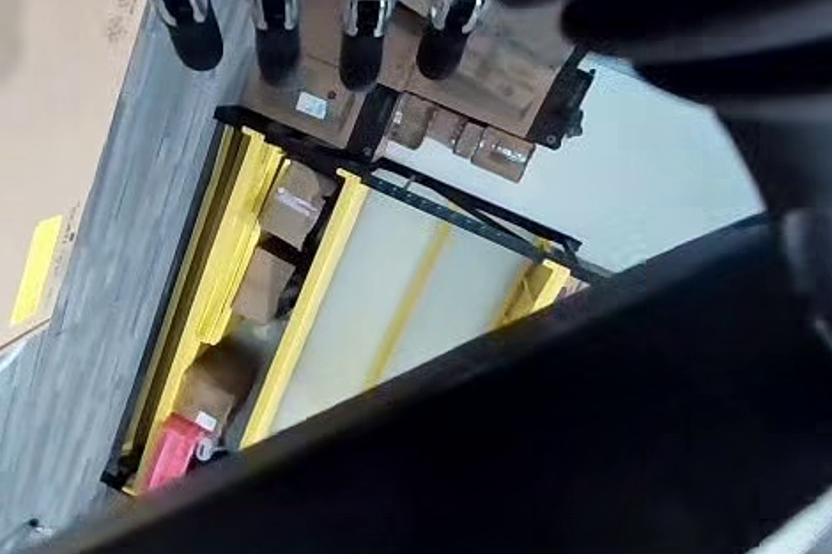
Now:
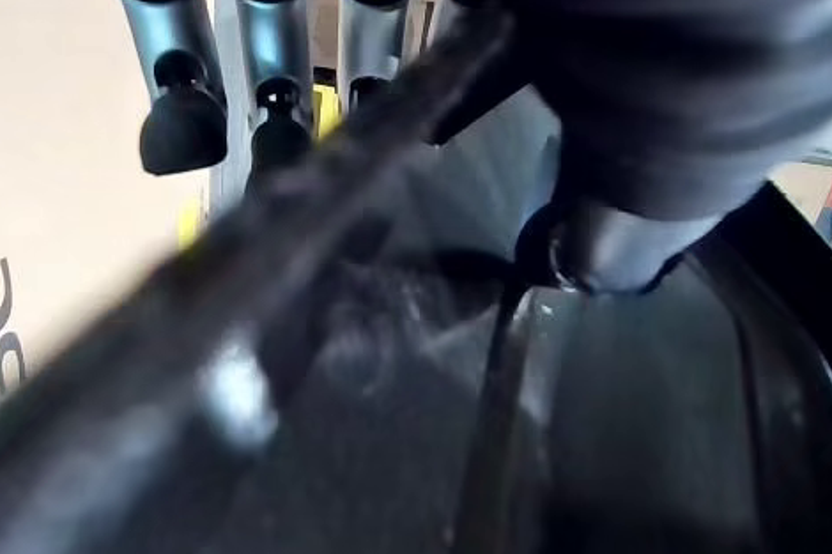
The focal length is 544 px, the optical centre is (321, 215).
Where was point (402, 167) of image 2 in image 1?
moved
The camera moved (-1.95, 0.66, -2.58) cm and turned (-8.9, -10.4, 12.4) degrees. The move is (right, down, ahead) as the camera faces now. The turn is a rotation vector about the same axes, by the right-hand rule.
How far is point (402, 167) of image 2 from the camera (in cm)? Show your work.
Same point in image 1: it moved, so can't triangulate
Estimated depth ≈ 7.8 cm
